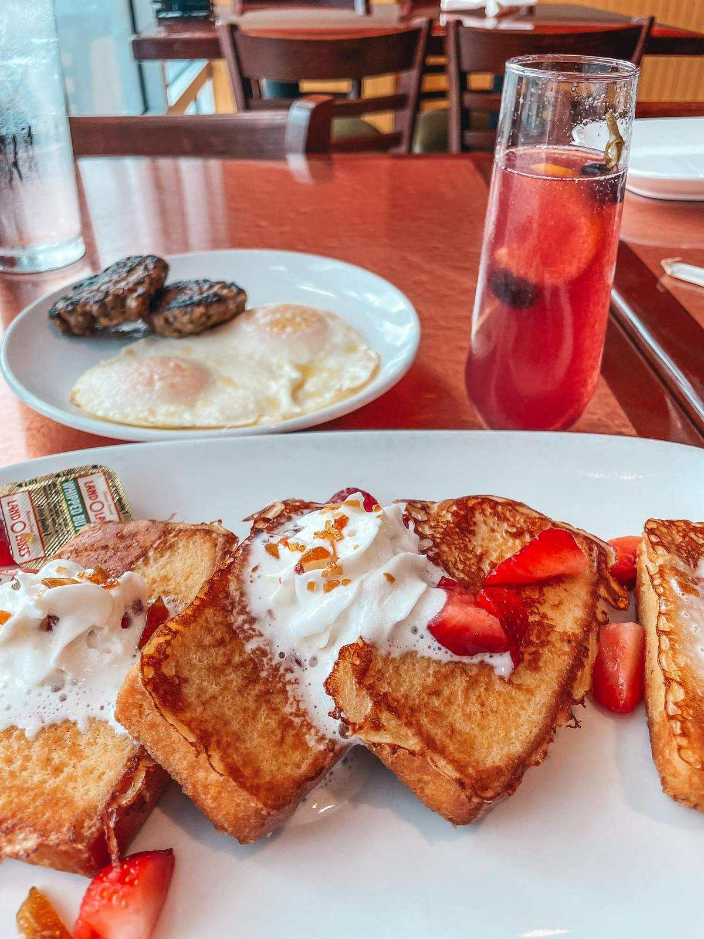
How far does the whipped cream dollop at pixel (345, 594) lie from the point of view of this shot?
I'd say 0.331 m.
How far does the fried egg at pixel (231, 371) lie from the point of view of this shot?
I'd say 0.497 m.
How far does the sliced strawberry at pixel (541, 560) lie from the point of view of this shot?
I'd say 0.360 m.
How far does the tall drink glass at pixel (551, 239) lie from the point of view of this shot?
I'd say 0.388 m.
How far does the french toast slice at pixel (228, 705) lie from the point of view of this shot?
I'd say 0.328 m.
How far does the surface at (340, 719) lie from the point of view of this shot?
I'd say 0.321 m.
